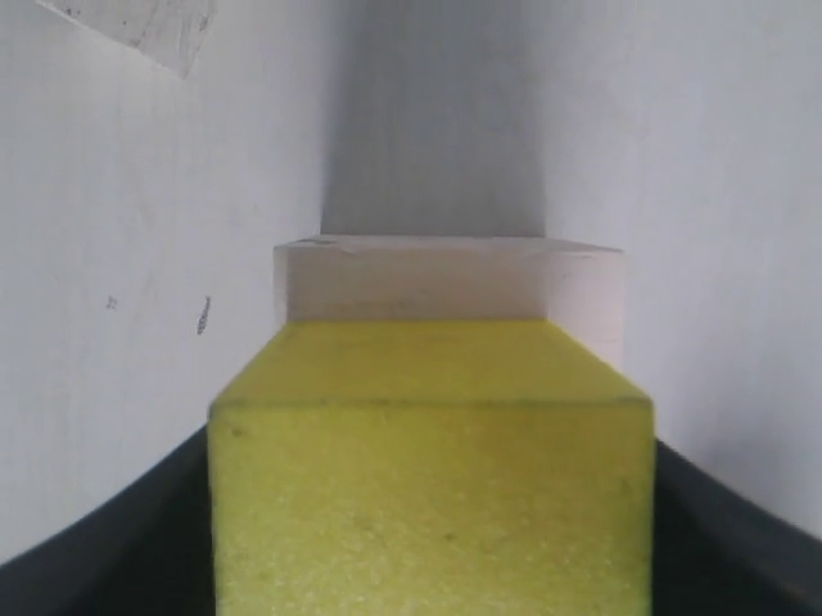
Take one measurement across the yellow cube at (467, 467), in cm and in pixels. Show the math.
True span ≈ 5.9 cm
Endpoints: (211, 467), (653, 467)
Span in the image = 653 - 211 = 442 px
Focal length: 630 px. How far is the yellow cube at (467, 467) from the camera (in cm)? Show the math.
Depth = focal length × true span / span in the image = 630 × 5.9 / 442 = 8.4 cm
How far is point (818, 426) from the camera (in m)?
0.23
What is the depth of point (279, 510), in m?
0.08
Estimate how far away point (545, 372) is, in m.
0.10
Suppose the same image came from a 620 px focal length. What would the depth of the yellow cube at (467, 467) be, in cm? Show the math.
Depth = focal length × true span / span in the image = 620 × 5.9 / 442 = 8.3 cm
